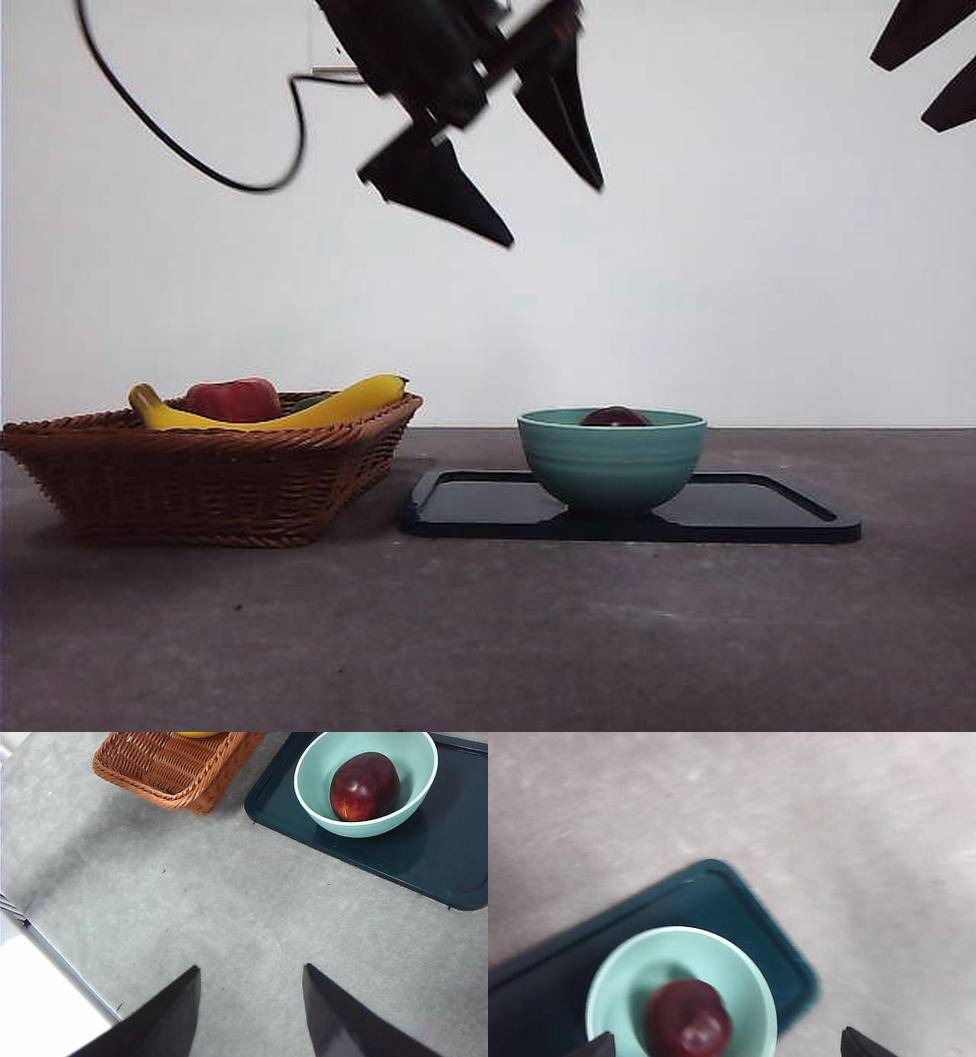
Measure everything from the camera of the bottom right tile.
1. distance from camera to the dark tray at pixel (493, 1024)?
0.26 m
2. How far is the plum at pixel (689, 1026) from where the fingertips are?
0.14 m
3. Which side of the fingers is the dark tray at pixel (493, 1024) on, and how far over?
0.16 m left
